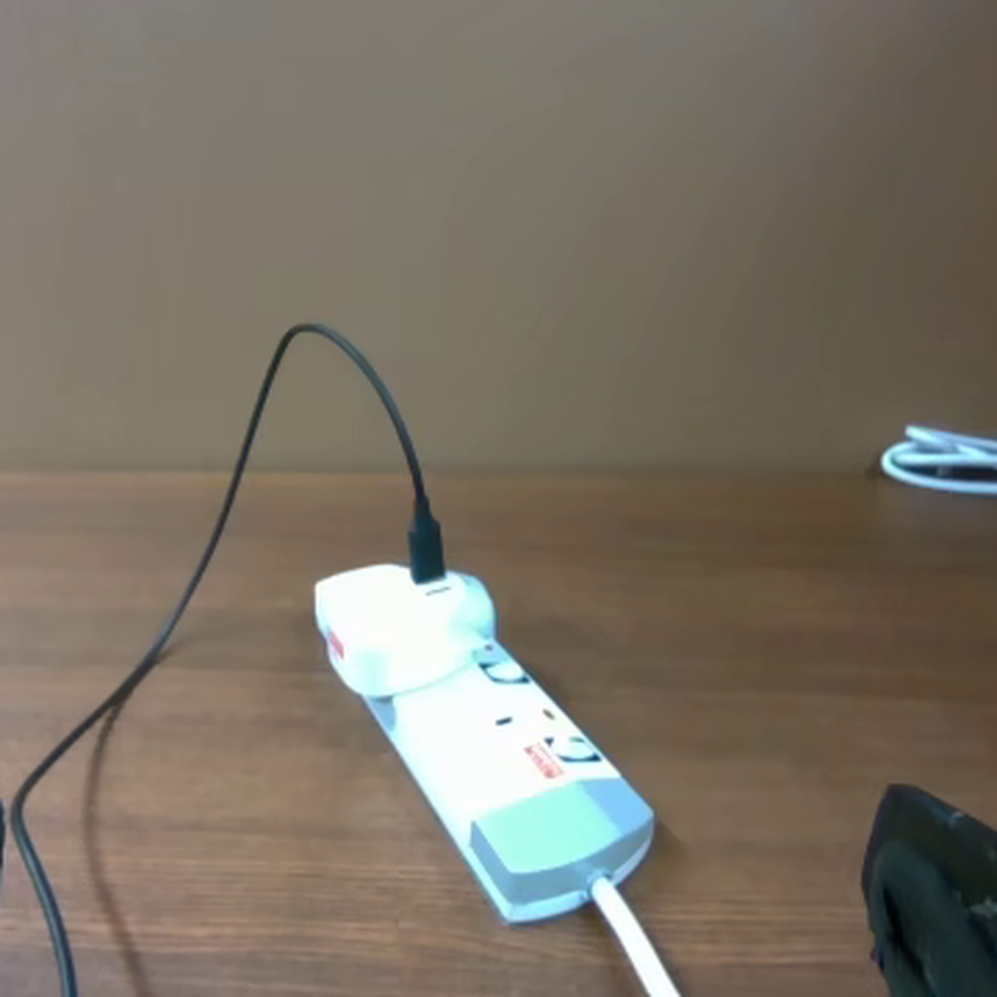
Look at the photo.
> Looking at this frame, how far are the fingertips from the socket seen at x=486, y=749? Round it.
26 centimetres away.
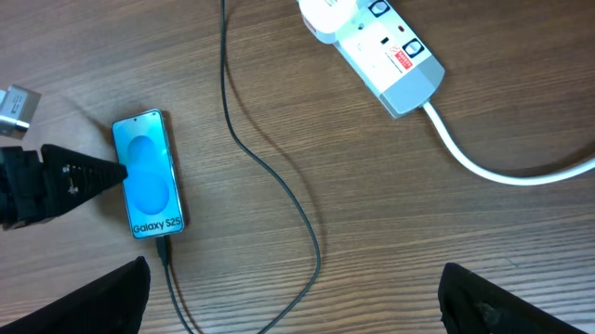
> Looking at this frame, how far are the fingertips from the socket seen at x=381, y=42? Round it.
28 centimetres away.
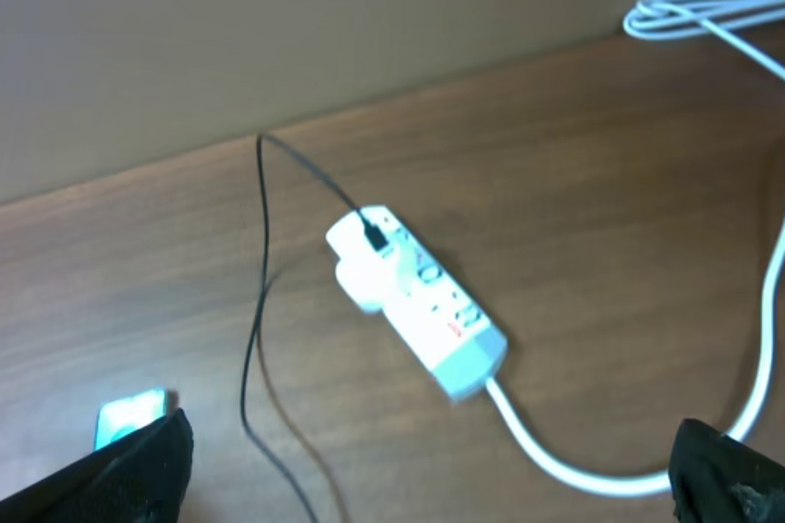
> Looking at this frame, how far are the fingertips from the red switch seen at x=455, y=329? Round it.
32 centimetres away.
